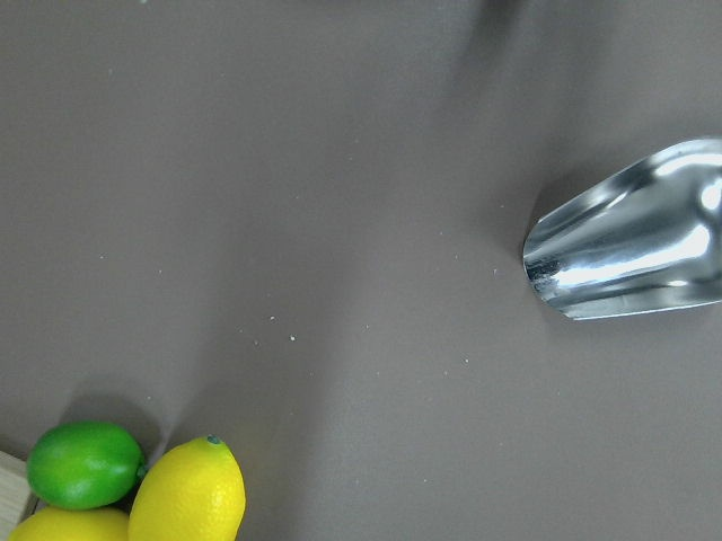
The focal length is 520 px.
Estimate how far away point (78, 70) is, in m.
0.35
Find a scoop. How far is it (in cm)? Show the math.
Location: (632, 242)
Endpoints: (618, 171), (637, 313)
Size in pixels = √((637 - 618)² + (313 - 171)²) = 143 px
True size ≈ 8.7 cm
Depth = focal length × true size / size in pixels = 520 × 8.7 / 143 = 31.6 cm
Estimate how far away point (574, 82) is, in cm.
33.8
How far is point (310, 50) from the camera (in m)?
0.34
